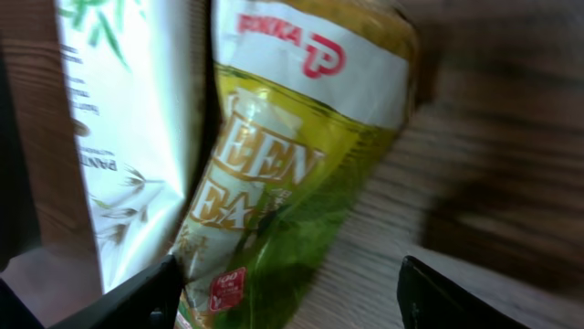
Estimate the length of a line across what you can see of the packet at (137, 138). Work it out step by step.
Physical size: about 5.7 cm
Opposite edges: (78, 146), (199, 131)
Size in the image = sqrt((199 - 78)^2 + (146 - 131)^2) = 122 px
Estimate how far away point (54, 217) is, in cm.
29.8
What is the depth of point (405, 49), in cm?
7.6
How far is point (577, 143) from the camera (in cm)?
7.7
